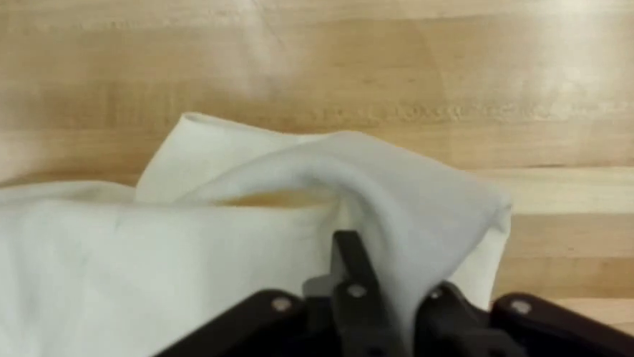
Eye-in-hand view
camera range to the point at <314, 136> - 28.4 centimetres
lens-to-point at <227, 144> distance - 27.5 centimetres
the point at <228, 73> depth value - 27.7 centimetres
distance between the point at <314, 136> and the point at <162, 143> - 8.1 centimetres
the point at <51, 128> distance to camera - 28.4 centimetres
